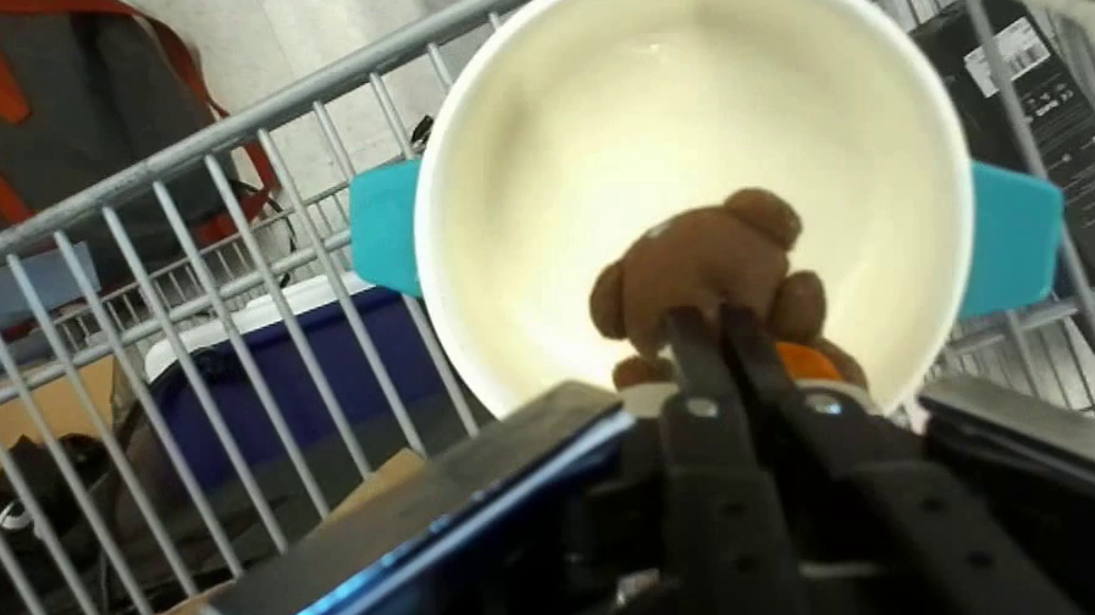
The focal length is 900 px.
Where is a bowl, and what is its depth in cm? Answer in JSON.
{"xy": [659, 83], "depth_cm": 22.5}
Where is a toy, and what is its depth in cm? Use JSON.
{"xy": [702, 258], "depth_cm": 17.7}
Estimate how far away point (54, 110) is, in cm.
86.9
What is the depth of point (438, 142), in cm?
21.5
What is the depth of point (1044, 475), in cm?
10.9
